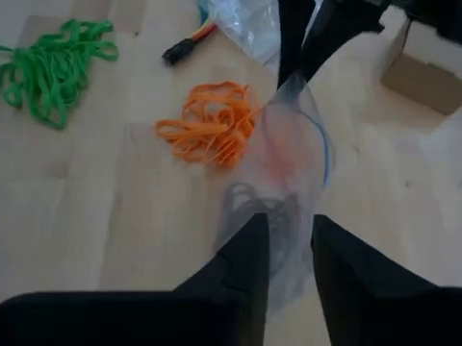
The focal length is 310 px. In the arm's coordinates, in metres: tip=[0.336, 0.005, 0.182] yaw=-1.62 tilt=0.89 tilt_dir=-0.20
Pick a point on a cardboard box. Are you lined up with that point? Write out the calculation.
Cardboard box: pixel (434, 68)
Spot straight below the gripper: (229, 300)
Gap right in the picture ≈ 0.229 m
Gap up in the picture ≈ 0.258 m
Picture right, in the arm's axes = (cos(yaw), sin(yaw)) = (cos(-1.62), sin(-1.62)) = (-0.049, -0.999)
Picture up, in the arm's axes = (-sin(yaw), cos(yaw)) = (0.999, -0.049)
Move = gap right · picture right + gap up · picture up = 0.229 · (-0.049, -0.999) + 0.258 · (0.999, -0.049) = (0.247, -0.241) m
Target = tip + move = (0.336, 0.005) + (0.247, -0.241) = (0.583, -0.236) m
Distance to move = √(0.247² + (-0.241)²) = 0.345 m
Lined up (within 0.02 m)? 0.345 ≥ 0.02, so no
